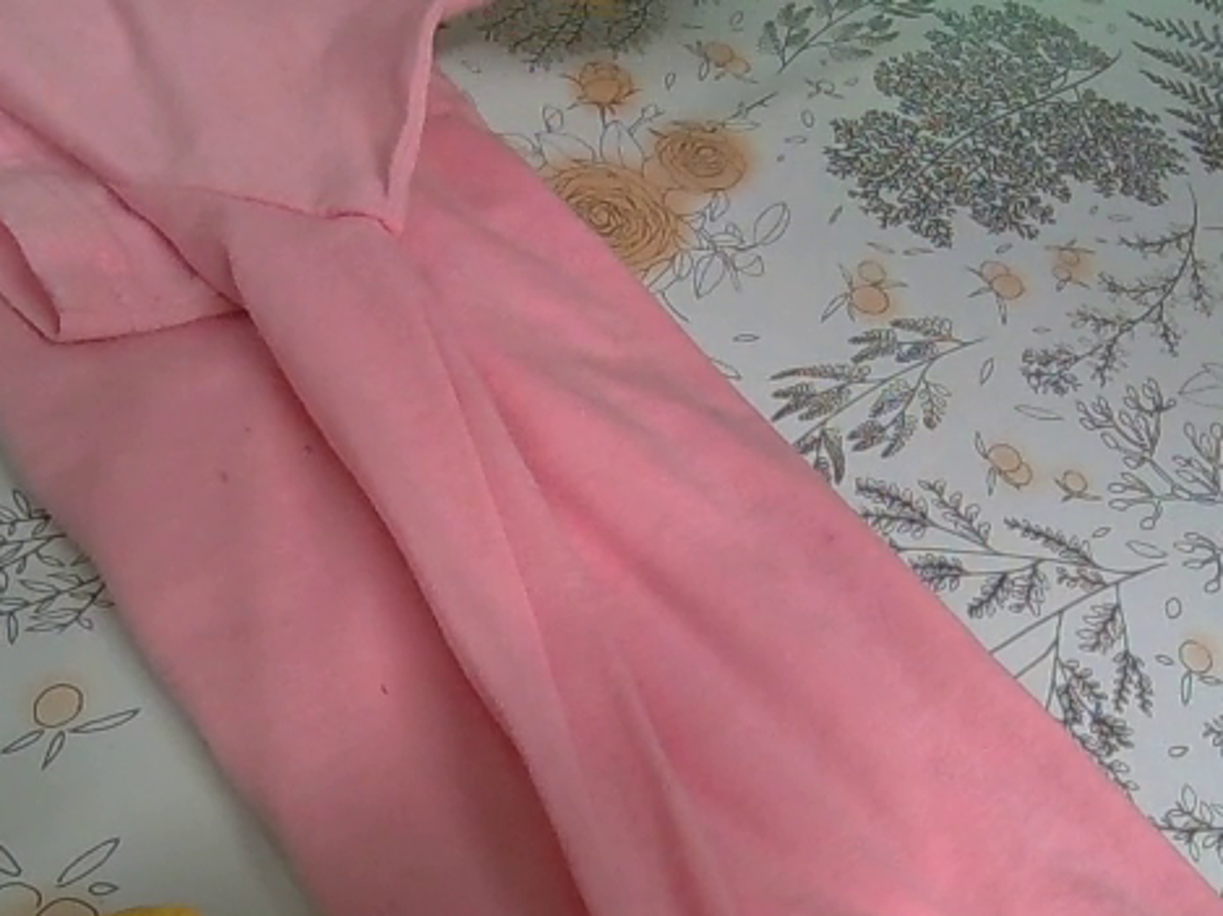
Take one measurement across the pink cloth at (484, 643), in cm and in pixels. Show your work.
Real size ≈ 13.7 cm
Edge pixels: (263, 815), (767, 426)
Size in the image = sqrt((767 - 263)^2 + (815 - 426)^2) = 637 px
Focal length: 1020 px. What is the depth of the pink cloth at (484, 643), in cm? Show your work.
Distance = focal length * real size / size in the image = 1020 * 13.7 / 637 = 21.9 cm
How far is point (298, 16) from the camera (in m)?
0.250
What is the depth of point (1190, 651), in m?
0.255
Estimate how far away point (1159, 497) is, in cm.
27.7
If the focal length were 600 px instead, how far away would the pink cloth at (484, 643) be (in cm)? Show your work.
Distance = focal length * real size / size in the image = 600 * 13.7 / 637 = 12.9 cm
